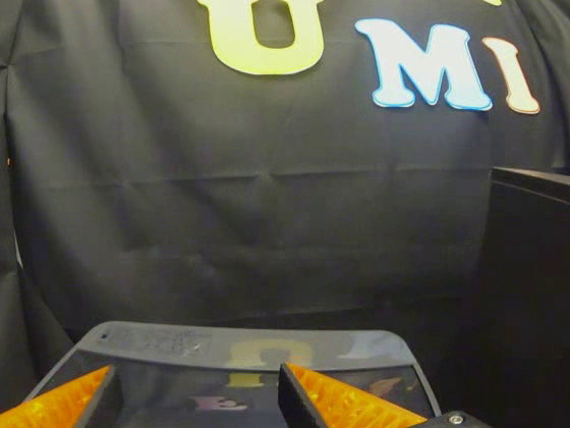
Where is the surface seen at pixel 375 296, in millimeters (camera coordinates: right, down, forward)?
(248, 241, 845)

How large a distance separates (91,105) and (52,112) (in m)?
0.091

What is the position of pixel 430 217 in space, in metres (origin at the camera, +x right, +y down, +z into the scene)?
(0.382, 0.005, 0.815)

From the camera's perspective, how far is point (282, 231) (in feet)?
2.570

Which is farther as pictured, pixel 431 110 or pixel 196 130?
pixel 431 110

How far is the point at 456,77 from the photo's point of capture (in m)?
0.759

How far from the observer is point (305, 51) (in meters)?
0.745

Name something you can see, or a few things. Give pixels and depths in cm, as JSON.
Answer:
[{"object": "black cloth wall", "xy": [175, 200], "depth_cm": 70.9}]

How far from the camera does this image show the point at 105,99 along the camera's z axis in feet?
2.045

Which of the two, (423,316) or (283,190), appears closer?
(283,190)

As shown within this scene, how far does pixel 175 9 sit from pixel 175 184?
526 mm

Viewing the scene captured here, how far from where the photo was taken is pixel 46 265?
23.81 inches

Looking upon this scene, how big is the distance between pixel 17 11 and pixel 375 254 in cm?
117.7

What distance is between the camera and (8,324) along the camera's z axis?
0.471 m

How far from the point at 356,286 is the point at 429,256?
220 millimetres

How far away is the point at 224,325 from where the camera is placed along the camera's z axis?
779 mm

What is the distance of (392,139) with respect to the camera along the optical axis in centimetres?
78.5
